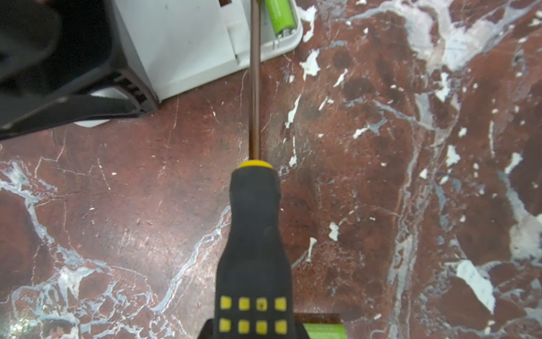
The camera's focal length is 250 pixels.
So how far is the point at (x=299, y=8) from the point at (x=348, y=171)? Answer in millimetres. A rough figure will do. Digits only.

83

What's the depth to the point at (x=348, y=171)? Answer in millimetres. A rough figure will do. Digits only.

136

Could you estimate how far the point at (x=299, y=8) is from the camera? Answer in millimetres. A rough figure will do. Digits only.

138

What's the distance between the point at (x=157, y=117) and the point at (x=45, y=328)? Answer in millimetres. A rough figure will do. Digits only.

137

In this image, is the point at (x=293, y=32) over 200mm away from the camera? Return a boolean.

False

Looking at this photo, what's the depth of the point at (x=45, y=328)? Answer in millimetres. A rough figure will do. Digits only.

136

